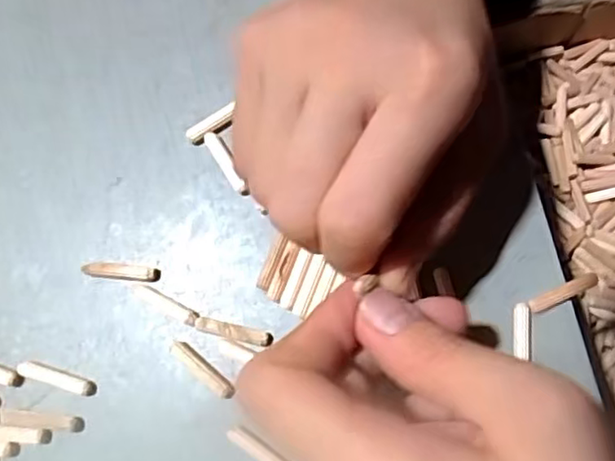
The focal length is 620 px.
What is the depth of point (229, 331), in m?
0.247
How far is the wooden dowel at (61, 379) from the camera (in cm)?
24.8
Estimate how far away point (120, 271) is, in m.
0.252
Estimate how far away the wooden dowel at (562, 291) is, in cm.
24.9
